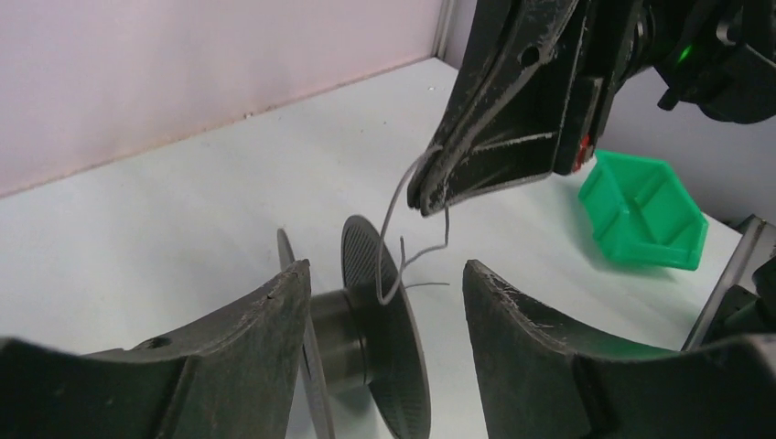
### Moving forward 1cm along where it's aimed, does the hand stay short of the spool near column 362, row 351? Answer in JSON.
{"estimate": true}

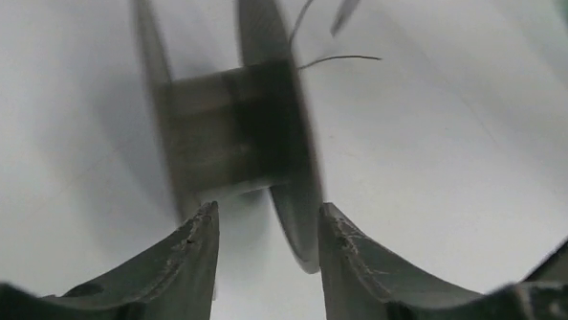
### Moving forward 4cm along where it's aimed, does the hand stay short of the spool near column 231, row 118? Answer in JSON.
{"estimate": true}

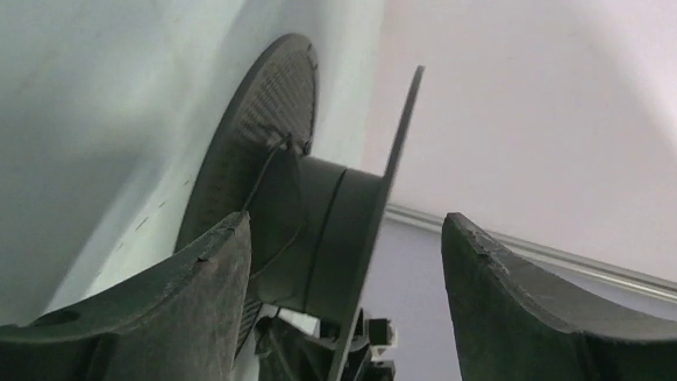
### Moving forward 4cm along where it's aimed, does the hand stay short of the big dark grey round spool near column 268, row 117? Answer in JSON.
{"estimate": true}

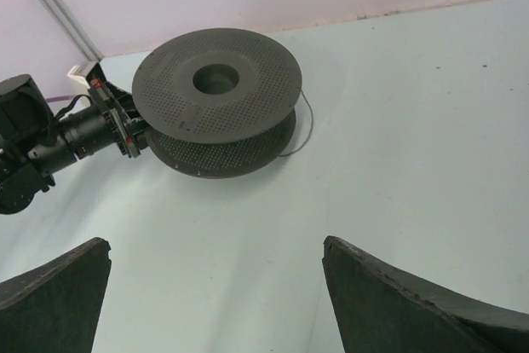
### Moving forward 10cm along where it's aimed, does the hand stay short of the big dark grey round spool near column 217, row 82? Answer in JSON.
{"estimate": true}

